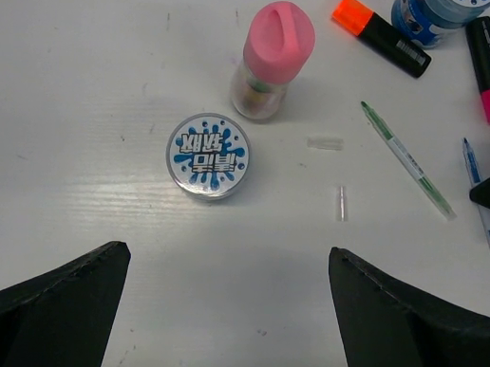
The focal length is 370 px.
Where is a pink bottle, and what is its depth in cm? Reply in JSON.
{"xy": [280, 42], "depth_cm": 22.1}
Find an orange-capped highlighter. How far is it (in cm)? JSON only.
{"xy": [351, 13], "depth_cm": 34.5}
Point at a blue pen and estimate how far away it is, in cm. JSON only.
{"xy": [486, 216], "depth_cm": 36.7}
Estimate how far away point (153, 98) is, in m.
0.340
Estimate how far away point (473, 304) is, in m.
0.363
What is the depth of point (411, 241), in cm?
35.9
